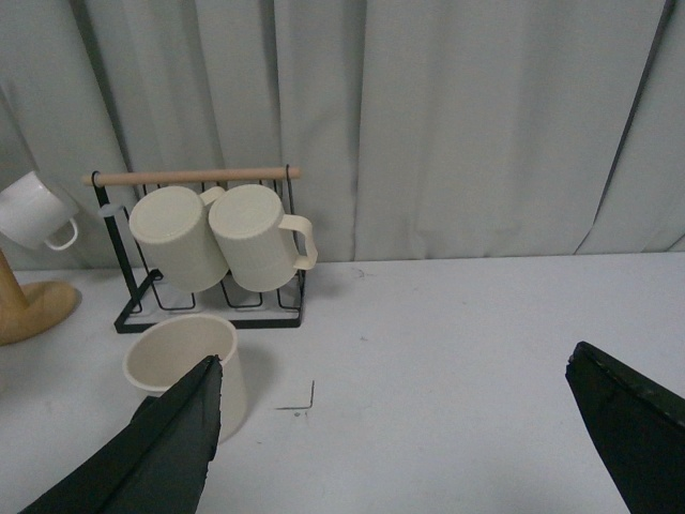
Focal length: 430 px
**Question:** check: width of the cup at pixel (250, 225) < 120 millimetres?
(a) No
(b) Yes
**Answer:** b

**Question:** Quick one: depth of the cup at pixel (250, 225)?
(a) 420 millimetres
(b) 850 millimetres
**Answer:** a

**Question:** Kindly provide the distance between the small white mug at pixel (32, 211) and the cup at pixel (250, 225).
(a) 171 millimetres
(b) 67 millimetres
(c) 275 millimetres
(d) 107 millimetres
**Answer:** c

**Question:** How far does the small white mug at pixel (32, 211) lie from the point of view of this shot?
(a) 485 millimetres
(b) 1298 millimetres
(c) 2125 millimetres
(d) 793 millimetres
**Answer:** a

